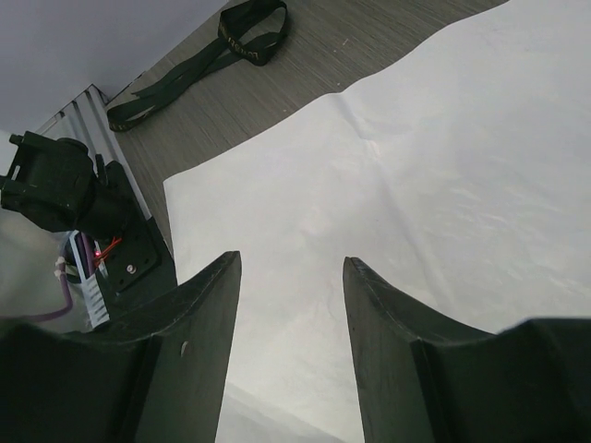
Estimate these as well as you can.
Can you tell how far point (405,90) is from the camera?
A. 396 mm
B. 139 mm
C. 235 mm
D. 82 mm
A
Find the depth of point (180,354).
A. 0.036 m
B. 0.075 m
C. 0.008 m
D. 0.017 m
B
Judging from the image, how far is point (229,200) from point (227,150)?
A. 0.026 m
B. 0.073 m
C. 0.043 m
B
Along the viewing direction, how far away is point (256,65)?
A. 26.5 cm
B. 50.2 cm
B
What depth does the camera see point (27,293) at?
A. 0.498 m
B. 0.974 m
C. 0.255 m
A
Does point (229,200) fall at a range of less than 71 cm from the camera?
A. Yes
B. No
A
